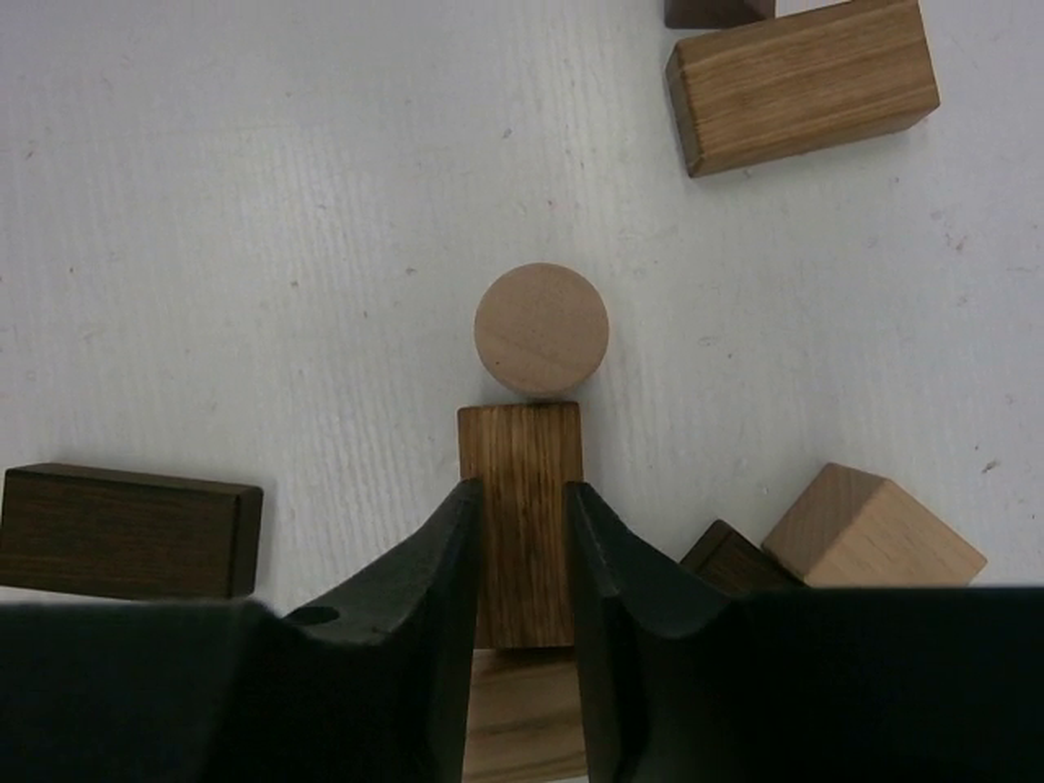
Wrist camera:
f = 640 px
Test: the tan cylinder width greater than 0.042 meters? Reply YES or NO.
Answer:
NO
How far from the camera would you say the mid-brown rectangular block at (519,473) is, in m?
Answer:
0.149 meters
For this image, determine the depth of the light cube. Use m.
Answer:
0.139 meters
